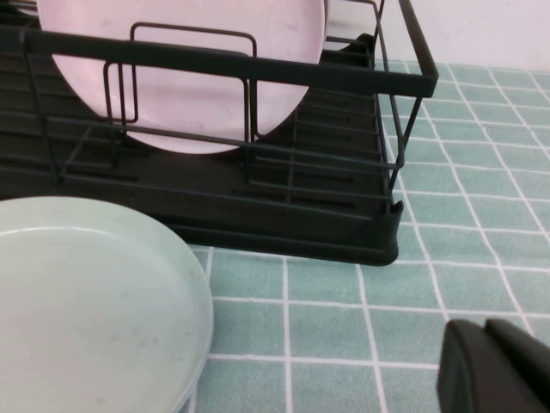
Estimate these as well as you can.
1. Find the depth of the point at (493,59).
625 mm.
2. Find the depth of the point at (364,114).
462 mm.
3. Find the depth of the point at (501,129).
519 mm.
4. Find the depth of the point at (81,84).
401 mm.
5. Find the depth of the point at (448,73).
601 mm.
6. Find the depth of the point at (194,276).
305 mm.
